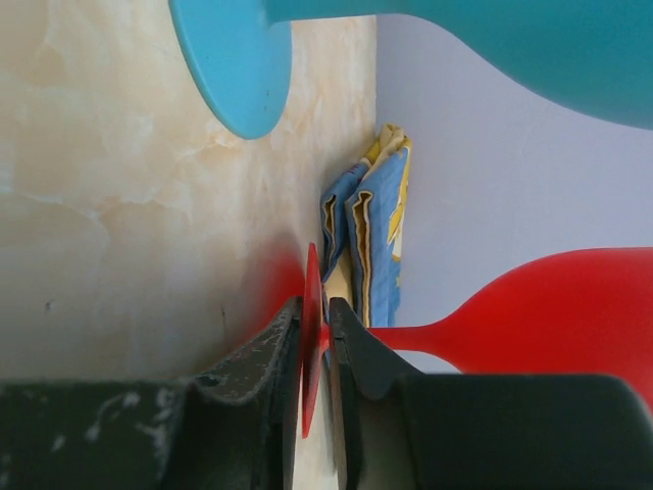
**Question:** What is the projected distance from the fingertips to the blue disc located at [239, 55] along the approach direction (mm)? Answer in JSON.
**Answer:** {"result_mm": 37}

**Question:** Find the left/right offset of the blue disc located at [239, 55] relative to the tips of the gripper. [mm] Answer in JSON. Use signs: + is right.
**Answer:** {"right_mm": -22}

